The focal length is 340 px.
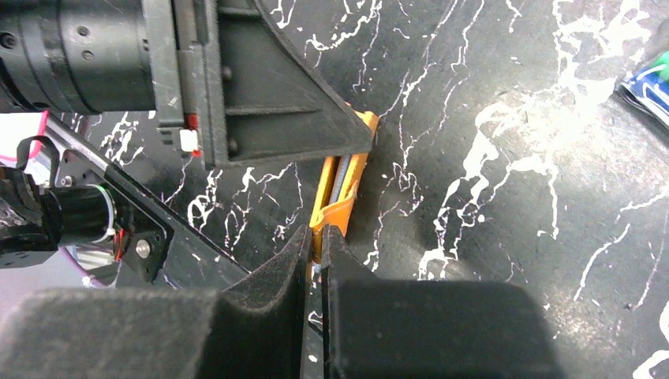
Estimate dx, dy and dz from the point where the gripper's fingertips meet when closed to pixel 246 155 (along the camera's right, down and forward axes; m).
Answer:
(-0.032, -0.034, 0.004)

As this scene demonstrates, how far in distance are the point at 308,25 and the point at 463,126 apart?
144 mm

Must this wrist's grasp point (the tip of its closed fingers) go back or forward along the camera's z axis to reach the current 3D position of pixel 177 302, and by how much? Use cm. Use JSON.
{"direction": "back", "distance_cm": 11.7}

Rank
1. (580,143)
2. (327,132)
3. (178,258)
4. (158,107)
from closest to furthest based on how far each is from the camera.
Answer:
(158,107)
(327,132)
(580,143)
(178,258)

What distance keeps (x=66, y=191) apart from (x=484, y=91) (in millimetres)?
394

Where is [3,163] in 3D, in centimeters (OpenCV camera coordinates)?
(-36.4, -3.2, 37.2)

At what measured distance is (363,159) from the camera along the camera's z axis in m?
0.20

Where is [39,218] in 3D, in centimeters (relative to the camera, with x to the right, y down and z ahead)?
(-25.9, 2.2, 29.6)

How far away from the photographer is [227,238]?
0.32 meters

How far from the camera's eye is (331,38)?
262mm

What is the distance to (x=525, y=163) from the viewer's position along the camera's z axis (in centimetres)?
21.3

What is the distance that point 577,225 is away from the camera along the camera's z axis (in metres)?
0.20

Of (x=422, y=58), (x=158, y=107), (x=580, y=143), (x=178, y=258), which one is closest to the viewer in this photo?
(x=158, y=107)

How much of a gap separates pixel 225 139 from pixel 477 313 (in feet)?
0.42

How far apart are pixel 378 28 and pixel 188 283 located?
0.30 metres

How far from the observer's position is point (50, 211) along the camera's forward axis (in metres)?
0.32

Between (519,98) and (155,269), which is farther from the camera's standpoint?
(155,269)

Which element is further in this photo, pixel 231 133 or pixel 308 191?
pixel 308 191

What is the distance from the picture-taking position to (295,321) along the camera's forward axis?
74 mm

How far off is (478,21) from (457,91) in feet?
0.15

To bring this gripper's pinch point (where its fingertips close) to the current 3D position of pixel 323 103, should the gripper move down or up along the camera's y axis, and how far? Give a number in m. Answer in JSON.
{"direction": "up", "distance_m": 0.061}

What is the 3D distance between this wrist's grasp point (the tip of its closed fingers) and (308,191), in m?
0.13

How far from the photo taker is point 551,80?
204 mm

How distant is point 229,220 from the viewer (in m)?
0.32

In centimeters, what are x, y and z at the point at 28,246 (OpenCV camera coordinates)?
(-26.1, 4.6, 28.7)

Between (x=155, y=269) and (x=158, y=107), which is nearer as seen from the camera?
(x=158, y=107)

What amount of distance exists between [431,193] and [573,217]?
8.6 cm
